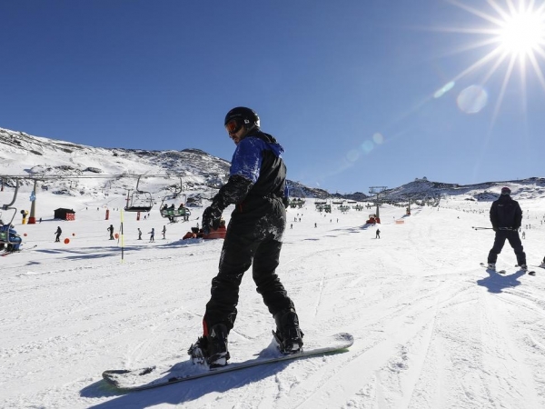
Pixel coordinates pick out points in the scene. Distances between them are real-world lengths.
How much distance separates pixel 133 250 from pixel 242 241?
47.0 ft

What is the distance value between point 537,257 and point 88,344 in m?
12.0

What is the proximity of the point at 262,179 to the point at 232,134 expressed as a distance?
1.65 feet

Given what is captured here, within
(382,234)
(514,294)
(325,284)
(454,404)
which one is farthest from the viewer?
(382,234)

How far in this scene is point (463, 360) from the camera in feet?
7.67

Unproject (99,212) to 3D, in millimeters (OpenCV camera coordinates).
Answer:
(-27032, 1208, 53568)

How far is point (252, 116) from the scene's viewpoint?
2.88m

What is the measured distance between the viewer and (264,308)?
4041 mm

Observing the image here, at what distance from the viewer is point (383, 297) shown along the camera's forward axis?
440cm

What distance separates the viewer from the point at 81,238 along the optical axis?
2604 cm

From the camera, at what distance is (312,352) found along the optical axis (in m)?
2.58

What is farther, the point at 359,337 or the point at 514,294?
the point at 514,294

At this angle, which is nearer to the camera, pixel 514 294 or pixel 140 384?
pixel 140 384

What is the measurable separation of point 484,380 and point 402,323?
125cm

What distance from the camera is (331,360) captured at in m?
2.46

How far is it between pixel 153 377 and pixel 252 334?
109 cm

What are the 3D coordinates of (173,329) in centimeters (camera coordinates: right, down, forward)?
(-100, 126, 341)

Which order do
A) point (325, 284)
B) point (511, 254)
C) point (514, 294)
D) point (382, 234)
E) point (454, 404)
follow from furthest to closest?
point (382, 234) > point (511, 254) > point (325, 284) > point (514, 294) > point (454, 404)

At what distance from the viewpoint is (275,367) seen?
240 cm

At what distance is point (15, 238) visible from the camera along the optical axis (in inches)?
624

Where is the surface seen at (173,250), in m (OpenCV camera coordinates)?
(-4.26, 1.98, 14.56)

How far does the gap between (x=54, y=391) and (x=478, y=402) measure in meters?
2.53

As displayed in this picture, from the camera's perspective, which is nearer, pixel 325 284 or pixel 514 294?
pixel 514 294
